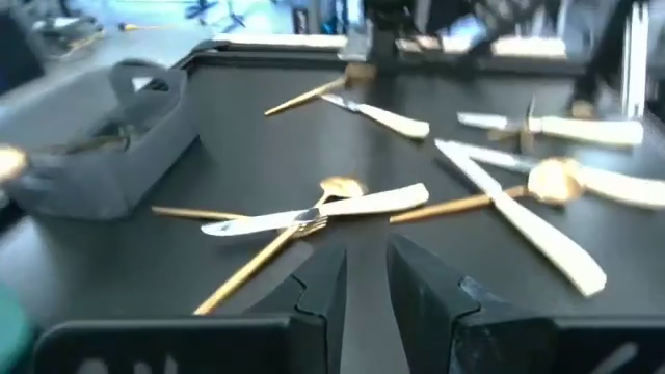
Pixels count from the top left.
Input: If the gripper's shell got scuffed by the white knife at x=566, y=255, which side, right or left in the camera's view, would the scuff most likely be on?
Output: right
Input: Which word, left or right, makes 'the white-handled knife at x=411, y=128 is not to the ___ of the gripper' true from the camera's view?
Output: left
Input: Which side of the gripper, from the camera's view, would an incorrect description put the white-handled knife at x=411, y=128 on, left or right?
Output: left
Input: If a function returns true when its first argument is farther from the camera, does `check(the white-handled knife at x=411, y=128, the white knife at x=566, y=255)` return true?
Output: yes
